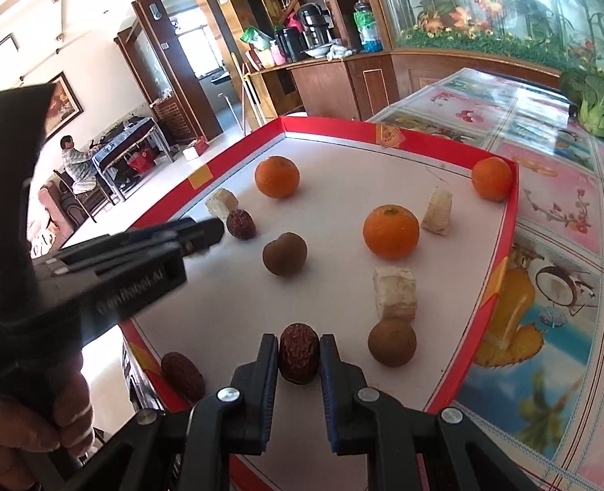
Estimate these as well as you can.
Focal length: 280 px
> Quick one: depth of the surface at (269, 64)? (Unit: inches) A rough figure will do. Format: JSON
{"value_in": 61}
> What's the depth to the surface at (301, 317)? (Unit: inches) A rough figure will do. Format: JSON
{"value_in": 6}
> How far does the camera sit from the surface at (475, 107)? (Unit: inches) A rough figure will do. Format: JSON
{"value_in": 12}
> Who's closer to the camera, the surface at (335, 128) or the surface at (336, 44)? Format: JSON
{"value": "surface at (335, 128)"}
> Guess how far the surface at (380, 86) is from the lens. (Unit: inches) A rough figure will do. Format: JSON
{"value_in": 49}
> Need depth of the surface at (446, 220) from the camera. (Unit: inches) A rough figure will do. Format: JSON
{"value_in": 6}
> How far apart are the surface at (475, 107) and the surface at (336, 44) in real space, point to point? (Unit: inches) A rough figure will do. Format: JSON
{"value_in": 51}
